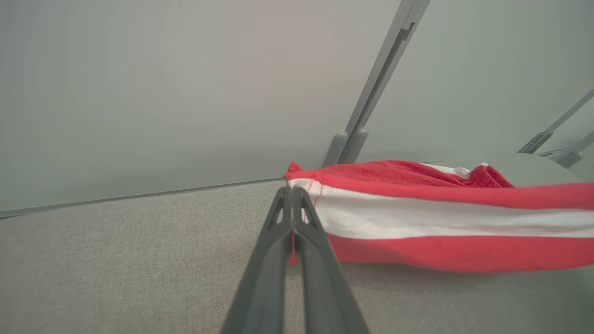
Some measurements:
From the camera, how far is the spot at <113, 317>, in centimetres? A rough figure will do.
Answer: Around 15 centimetres
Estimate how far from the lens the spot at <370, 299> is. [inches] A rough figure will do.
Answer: Around 8 inches
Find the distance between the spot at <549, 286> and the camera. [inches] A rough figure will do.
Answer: Around 10 inches
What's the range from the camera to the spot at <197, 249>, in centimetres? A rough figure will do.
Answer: Around 20 centimetres
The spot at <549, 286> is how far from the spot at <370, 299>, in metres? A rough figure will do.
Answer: Around 0.24 metres
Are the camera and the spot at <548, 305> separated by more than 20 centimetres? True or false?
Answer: True
